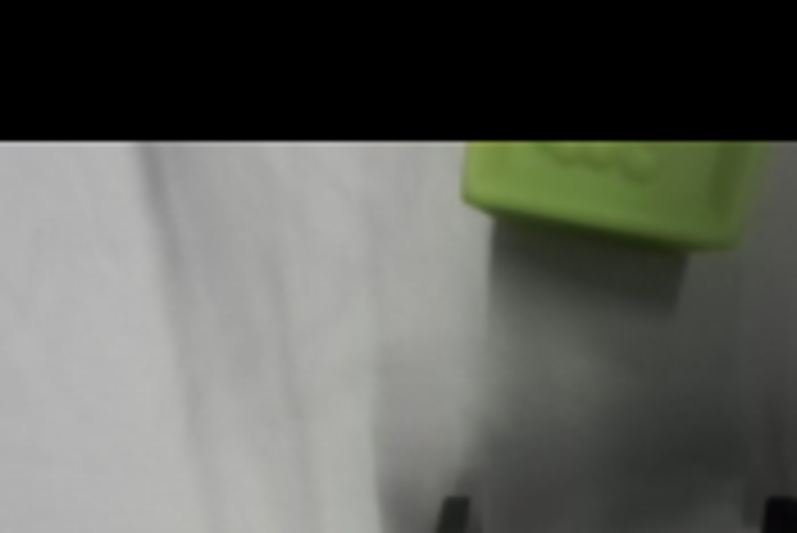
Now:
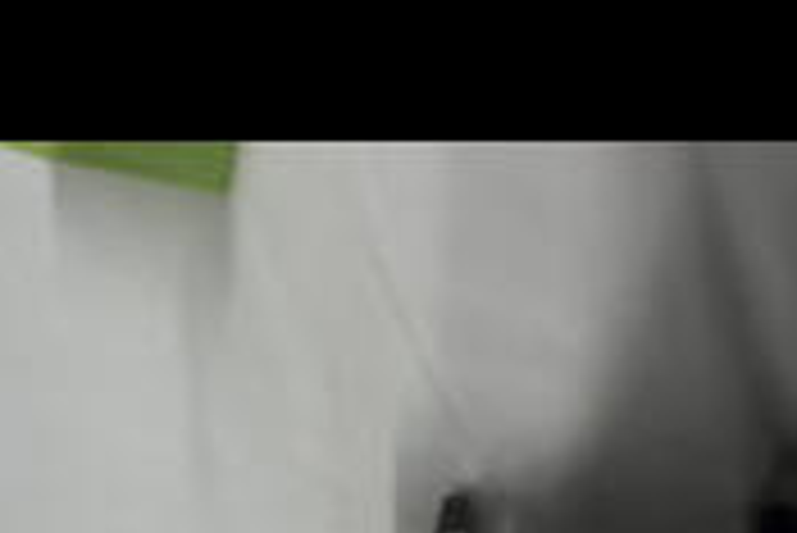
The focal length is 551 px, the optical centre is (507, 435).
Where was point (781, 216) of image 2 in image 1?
out of view
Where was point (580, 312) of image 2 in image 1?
out of view
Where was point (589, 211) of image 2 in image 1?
out of view
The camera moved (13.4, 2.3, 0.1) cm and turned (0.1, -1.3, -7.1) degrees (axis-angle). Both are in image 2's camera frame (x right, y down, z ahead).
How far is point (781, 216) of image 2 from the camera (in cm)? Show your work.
Match in image 1: out of view, so can't triangulate
Depth: about 12.8 cm
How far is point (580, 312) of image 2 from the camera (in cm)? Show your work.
Match in image 1: out of view, so can't triangulate
Depth: about 14.1 cm
